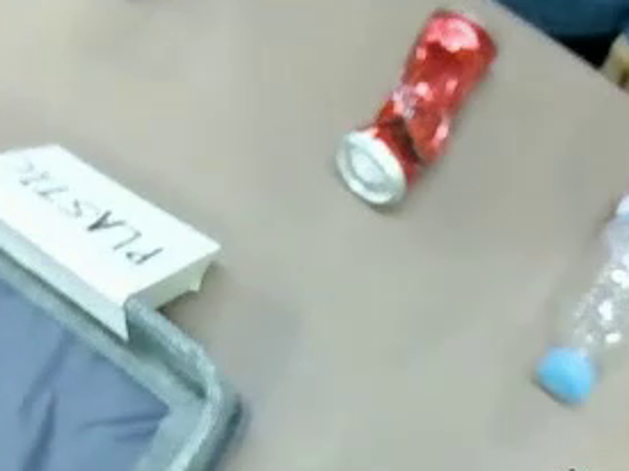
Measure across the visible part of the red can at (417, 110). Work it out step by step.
Physical size ≈ 4.5 cm
Edges: (391, 92), (451, 134)
Size in the image = √((451 − 391)² + (134 − 92)²) = 73 px
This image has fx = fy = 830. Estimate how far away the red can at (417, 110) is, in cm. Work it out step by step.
Depth = focal length × physical size ÷ size in the image = 830 × 4.5 ÷ 73 = 51.2 cm
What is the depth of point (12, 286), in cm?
46.1
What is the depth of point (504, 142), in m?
0.52
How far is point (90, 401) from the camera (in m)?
0.45
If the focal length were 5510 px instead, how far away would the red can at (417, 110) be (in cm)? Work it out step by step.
Depth = focal length × physical size ÷ size in the image = 5510 × 4.5 ÷ 73 = 339.7 cm
